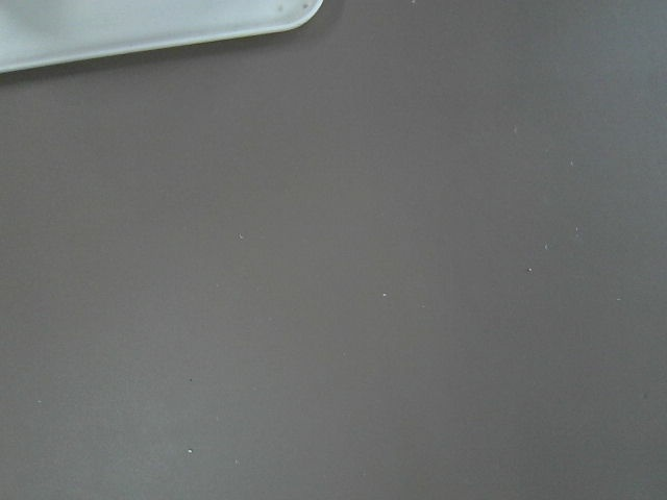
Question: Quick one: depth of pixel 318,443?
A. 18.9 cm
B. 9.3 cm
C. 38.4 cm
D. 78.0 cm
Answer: C

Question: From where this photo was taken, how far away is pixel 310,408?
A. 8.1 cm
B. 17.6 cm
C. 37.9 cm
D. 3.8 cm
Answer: C

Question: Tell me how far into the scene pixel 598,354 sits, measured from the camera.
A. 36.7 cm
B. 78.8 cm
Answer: A

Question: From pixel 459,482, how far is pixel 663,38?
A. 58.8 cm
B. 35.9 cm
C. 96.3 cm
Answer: B

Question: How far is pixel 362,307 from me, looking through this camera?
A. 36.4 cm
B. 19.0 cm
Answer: A

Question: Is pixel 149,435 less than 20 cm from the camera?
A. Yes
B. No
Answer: B

